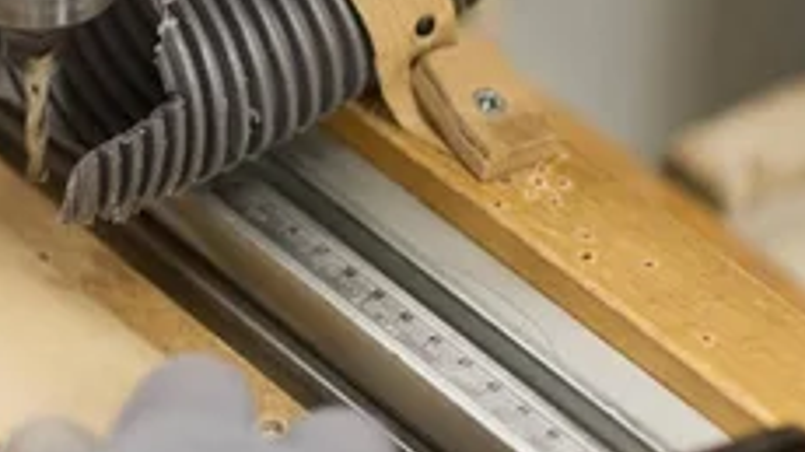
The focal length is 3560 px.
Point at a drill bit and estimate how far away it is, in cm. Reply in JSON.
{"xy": [36, 106], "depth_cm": 98.2}
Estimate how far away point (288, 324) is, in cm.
100.1
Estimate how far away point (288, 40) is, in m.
1.00
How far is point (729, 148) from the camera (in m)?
1.45
